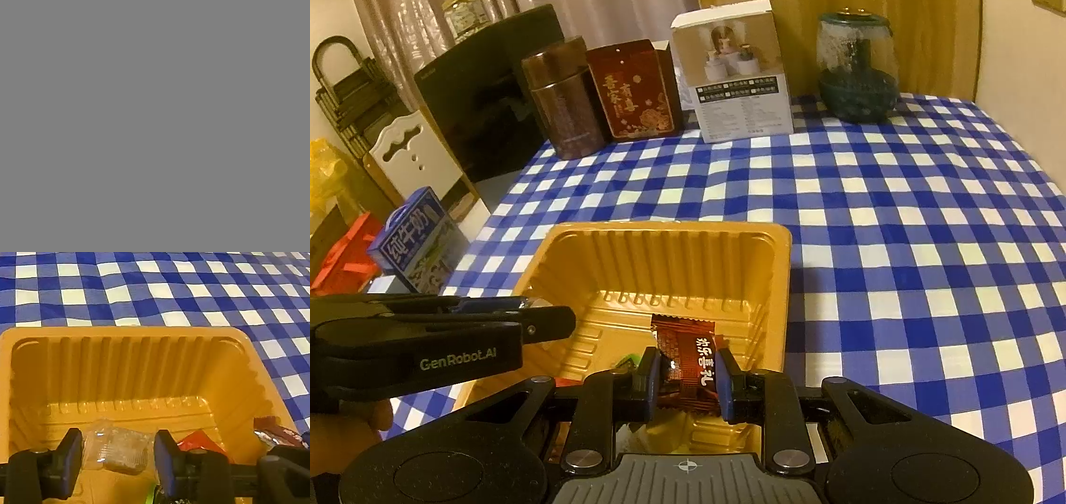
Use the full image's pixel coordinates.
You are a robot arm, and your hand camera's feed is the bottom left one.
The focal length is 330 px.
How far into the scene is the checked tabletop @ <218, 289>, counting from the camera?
0.430 m.
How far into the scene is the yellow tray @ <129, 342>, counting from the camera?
0.257 m.
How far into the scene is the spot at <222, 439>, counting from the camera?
0.289 m.
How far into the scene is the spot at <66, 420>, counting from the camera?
0.265 m.
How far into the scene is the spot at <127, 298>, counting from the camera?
0.383 m.
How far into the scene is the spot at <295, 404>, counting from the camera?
0.328 m.
